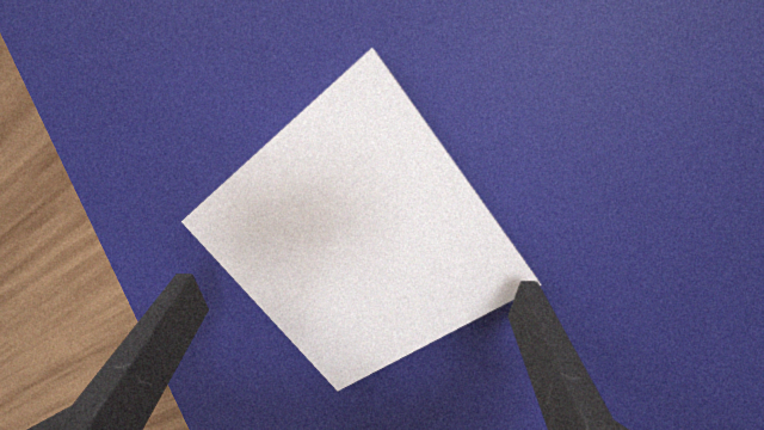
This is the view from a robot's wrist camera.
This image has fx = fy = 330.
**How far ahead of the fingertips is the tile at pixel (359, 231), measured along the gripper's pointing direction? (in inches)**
Roughly 0.6 in.

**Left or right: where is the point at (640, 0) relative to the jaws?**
Easy: right.

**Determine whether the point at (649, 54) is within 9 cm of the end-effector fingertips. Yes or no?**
no

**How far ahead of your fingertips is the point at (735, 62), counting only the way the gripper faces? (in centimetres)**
2.5 cm.

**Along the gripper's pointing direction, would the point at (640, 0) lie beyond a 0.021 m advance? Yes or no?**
yes

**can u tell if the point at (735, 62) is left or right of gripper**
right

